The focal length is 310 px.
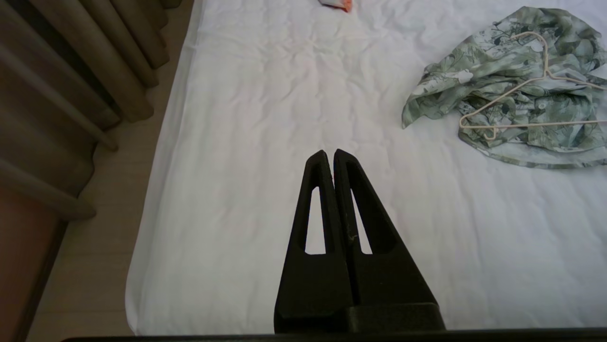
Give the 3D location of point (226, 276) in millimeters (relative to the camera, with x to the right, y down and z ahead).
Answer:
(-129, 170, 519)

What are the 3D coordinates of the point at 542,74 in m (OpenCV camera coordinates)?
(0.484, -0.207, 0.604)

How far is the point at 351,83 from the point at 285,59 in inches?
7.03

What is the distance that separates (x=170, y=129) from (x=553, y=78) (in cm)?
81.3

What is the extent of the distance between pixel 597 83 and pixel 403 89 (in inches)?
14.76

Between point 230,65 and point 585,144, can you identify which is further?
point 230,65

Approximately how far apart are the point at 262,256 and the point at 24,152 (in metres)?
1.077

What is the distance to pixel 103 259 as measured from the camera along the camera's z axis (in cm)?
118.7

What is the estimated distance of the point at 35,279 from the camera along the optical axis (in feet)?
3.716

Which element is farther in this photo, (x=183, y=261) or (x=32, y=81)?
(x=32, y=81)

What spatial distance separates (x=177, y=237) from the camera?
22.27 inches

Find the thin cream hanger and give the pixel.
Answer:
[521,125]

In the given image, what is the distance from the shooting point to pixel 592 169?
54.1cm

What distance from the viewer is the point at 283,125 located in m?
0.658

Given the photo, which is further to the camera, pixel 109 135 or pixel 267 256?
pixel 109 135

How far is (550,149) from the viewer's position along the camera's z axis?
56.2cm

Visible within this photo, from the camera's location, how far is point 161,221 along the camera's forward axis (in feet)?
1.928

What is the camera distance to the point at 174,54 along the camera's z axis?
1.633 meters

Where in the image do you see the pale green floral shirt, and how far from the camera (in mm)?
(502,90), 587 mm
